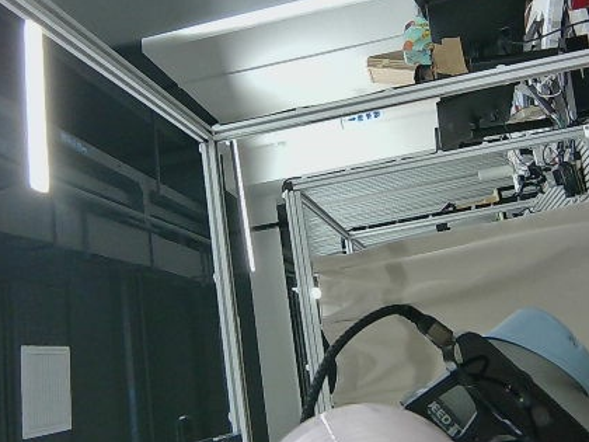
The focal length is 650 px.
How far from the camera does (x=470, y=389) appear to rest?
35.7 cm

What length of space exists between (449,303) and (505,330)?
143.2 cm

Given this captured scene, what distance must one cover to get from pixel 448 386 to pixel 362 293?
5.153ft

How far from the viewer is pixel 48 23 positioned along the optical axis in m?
0.878

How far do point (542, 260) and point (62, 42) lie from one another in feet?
4.581

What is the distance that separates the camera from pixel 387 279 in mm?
1916

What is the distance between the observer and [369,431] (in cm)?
23.5

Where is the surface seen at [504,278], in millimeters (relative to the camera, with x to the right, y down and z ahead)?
(600, 165, 1827)

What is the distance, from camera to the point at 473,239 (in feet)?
6.123

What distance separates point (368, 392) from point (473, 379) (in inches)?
63.00

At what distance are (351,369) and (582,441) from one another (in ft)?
5.275

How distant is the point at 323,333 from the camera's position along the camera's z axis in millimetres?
1956

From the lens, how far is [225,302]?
1385 mm

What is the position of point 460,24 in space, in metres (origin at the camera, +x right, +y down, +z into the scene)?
(0.548, -0.648, 2.076)

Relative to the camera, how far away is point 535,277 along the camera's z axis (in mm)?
1805

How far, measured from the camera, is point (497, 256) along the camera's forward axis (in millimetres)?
1837

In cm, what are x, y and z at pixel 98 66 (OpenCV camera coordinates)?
(-30.2, -24.0, 102.0)
